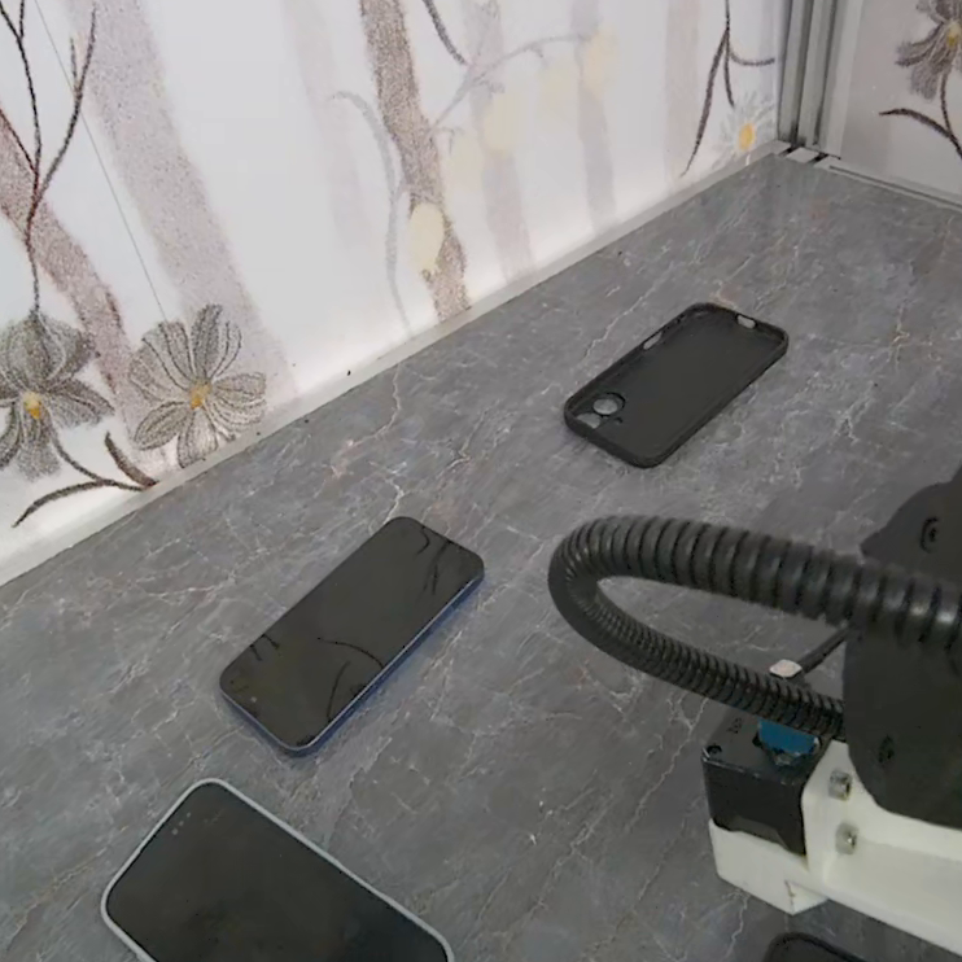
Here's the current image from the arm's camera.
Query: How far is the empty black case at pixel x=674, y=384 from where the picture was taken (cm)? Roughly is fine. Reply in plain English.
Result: The range from the camera to the empty black case at pixel x=674, y=384 is 56 centimeters.
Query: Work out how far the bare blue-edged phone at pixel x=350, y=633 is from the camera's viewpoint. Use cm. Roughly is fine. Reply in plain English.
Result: The bare blue-edged phone at pixel x=350, y=633 lies at roughly 46 centimeters from the camera.
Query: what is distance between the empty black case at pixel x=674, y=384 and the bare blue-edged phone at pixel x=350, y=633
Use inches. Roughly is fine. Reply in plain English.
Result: The actual distance between the empty black case at pixel x=674, y=384 and the bare blue-edged phone at pixel x=350, y=633 is close to 10 inches.
